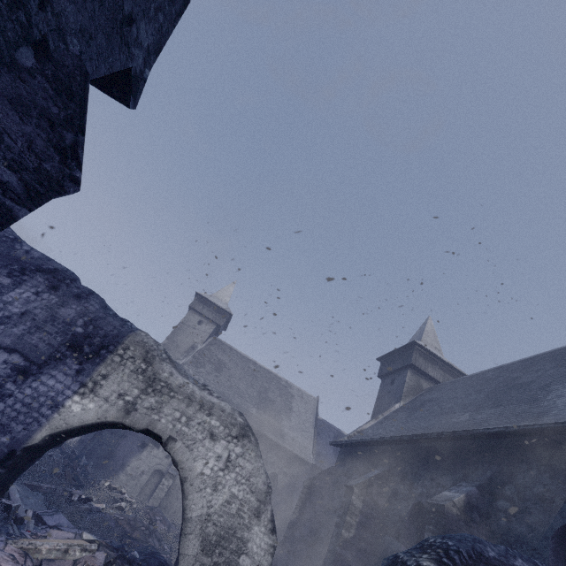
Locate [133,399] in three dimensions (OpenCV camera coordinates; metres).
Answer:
(-2.62, 2.04, 4.97)

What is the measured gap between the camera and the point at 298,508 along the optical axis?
13.9 metres

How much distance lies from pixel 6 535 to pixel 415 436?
11.4m

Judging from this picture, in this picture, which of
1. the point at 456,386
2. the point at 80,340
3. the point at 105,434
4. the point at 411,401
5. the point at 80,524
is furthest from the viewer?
the point at 105,434

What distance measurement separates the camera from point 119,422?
475 centimetres

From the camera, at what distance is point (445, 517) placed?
267 inches

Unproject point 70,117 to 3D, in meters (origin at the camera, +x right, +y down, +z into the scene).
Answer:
(-2.98, -2.32, 3.96)

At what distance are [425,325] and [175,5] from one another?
23804 millimetres

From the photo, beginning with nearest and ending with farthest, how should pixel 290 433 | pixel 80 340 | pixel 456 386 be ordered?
pixel 80 340 < pixel 456 386 < pixel 290 433

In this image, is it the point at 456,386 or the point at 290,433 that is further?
the point at 290,433

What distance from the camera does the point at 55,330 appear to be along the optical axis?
525 cm

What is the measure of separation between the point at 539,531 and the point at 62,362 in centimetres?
1007

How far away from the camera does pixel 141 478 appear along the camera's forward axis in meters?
18.5

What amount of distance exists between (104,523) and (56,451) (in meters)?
8.70

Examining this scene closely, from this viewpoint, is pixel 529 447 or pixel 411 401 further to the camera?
pixel 411 401

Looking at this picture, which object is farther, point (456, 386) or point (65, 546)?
point (456, 386)

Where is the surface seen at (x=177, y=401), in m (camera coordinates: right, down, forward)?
(-1.90, 2.13, 5.09)

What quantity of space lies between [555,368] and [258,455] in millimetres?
11426

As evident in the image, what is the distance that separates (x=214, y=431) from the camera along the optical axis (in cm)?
494

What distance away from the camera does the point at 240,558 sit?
13.5ft

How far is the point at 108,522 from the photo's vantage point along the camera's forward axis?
970 cm

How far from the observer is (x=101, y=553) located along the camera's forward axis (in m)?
6.66

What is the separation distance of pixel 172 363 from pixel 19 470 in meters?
2.69
